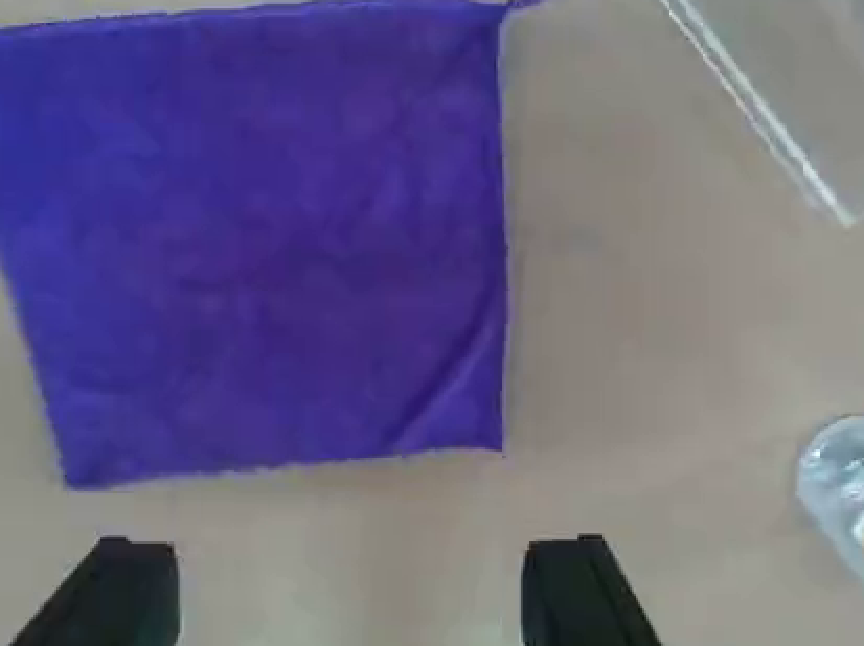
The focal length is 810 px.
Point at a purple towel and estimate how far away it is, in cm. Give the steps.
Position in the image: (245, 205)
Opposite edges: (262, 7), (314, 460)
Size in pixels = √((314 − 262)² + (460 − 7)²) = 456 px
Real size ≈ 28.2 cm
Distance from the camera = focal length × real size / size in pixels = 810 × 28.2 / 456 = 50.1 cm
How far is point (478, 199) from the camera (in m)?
0.47
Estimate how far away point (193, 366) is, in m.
0.50
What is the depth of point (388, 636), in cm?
60.7
